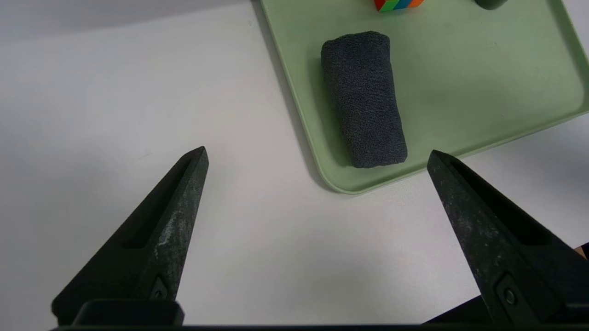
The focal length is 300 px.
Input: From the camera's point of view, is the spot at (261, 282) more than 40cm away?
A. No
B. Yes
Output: A
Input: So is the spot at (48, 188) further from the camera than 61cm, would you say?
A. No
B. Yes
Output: A
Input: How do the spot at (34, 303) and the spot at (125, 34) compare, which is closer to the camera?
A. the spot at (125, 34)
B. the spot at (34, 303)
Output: B
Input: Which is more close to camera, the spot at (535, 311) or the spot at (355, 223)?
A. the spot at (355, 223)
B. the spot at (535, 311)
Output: B
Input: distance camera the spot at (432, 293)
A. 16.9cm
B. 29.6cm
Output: B
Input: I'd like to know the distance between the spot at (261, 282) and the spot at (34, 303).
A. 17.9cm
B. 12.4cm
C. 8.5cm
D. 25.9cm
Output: A
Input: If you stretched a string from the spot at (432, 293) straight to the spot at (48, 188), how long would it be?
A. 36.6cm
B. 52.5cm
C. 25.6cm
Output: A
